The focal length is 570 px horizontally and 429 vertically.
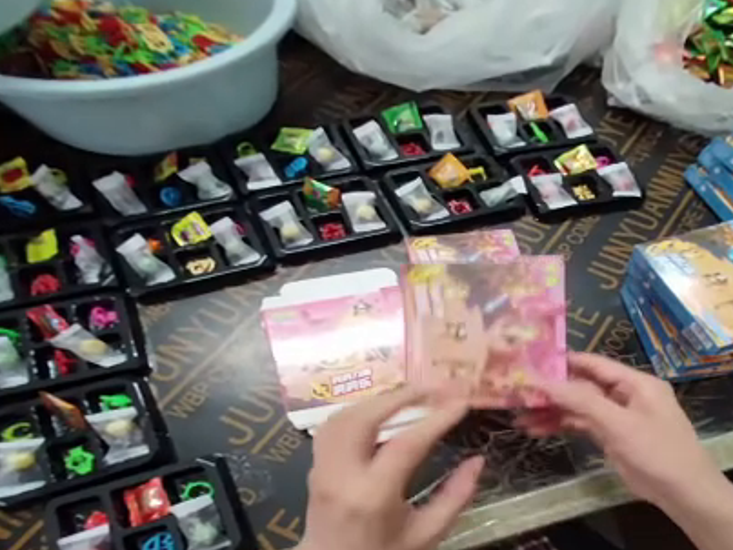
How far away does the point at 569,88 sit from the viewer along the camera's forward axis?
26.33 inches

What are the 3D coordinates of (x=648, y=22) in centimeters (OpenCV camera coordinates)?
(27.7, -31.8, 59.3)

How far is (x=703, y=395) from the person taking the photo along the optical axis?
415 millimetres

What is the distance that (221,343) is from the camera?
512 mm

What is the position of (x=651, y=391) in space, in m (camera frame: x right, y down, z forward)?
(0.158, 0.084, 0.285)

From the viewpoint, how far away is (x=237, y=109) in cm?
65.9

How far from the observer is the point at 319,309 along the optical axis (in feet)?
1.657

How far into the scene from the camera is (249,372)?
18.87 inches

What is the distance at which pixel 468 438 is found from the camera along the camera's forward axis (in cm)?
40.9

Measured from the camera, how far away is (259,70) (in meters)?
0.674

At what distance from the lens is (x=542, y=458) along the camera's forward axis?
15.57 inches
